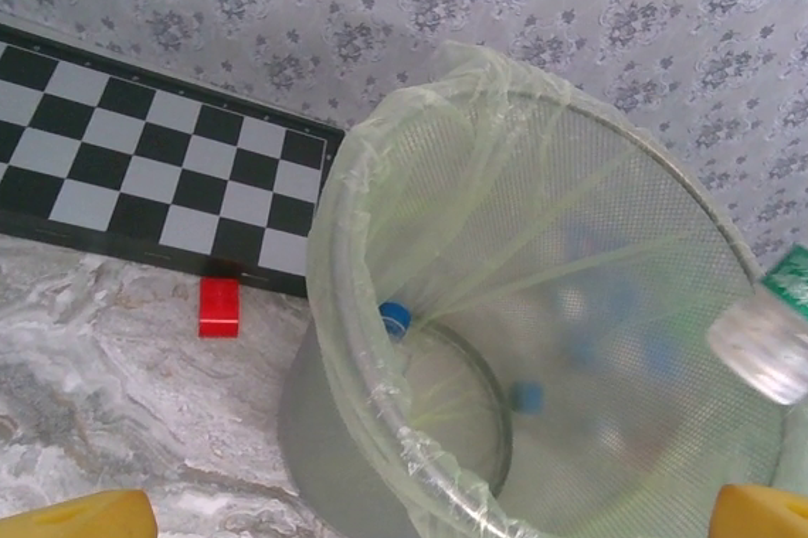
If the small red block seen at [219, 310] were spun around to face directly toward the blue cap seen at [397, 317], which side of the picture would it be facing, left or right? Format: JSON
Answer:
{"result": "right"}
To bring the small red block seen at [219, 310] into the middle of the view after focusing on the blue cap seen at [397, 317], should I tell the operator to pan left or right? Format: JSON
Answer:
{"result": "left"}
